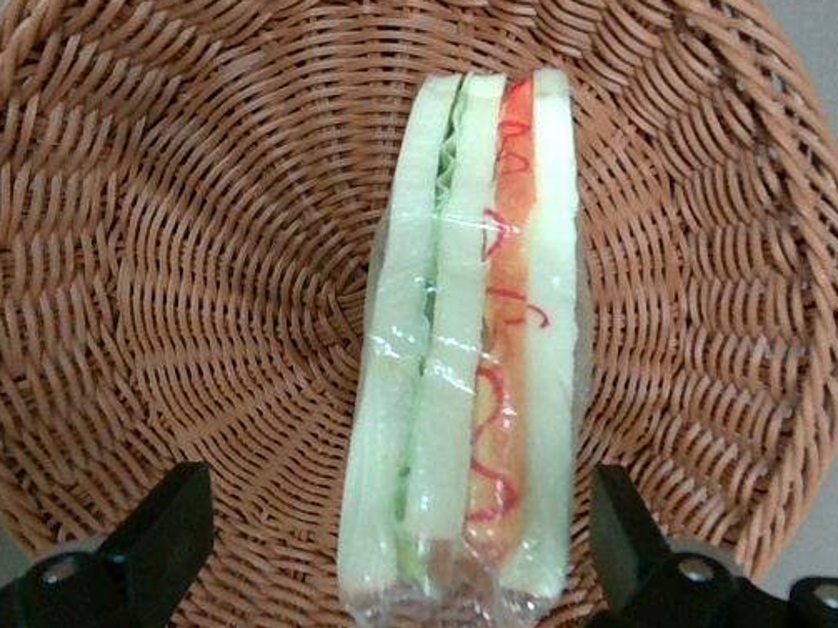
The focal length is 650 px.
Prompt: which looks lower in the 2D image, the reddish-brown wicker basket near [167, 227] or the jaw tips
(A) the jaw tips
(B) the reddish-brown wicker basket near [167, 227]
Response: (A)

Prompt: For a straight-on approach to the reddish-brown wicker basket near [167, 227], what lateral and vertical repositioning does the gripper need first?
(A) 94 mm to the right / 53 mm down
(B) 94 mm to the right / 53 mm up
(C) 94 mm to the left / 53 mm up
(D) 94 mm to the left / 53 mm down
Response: (C)

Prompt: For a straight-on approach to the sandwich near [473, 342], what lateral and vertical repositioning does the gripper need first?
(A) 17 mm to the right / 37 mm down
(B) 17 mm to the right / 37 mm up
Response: (B)

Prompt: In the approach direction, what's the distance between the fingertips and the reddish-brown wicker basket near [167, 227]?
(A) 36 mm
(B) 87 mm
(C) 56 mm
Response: (B)

